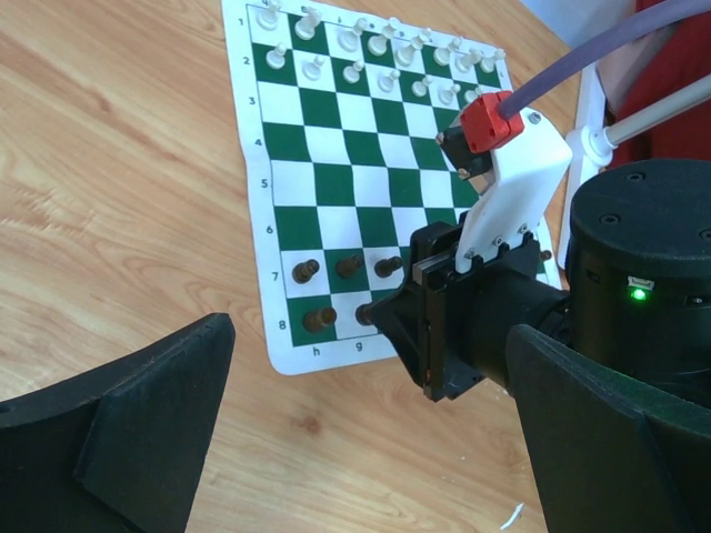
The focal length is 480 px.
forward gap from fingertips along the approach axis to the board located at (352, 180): 248 millimeters
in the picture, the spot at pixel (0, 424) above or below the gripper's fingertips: below
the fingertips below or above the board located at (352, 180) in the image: below
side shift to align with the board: 19 millimeters to the left
